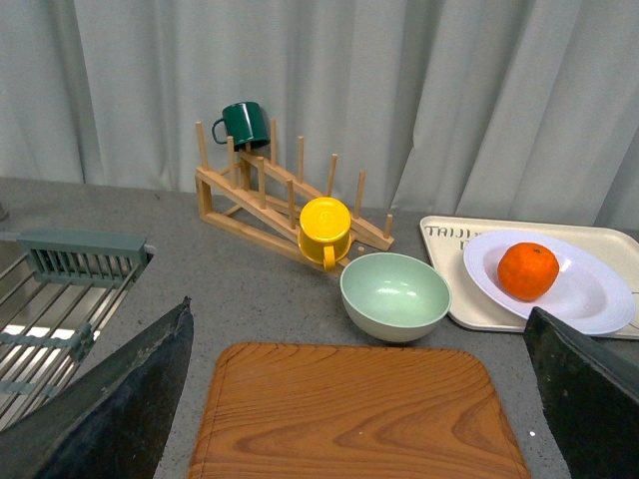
Query: camera-to-point (356, 399) minus camera-to-point (549, 337)?
a. 1.939 meters b. 0.322 meters c. 0.586 meters d. 1.066 meters
Result: b. 0.322 meters
Query: Depth ordering question: point (48, 279) in front of point (68, 327) relative to the camera?
a. No b. Yes
Result: a. No
Query: Point (353, 66) is how far from the camera?
a. 0.302 meters b. 0.144 meters c. 0.633 meters d. 0.068 meters
Result: c. 0.633 meters
Query: What is the distance between the camera and point (254, 186)?
a. 1.263 meters b. 0.771 meters c. 0.470 meters
Result: b. 0.771 meters
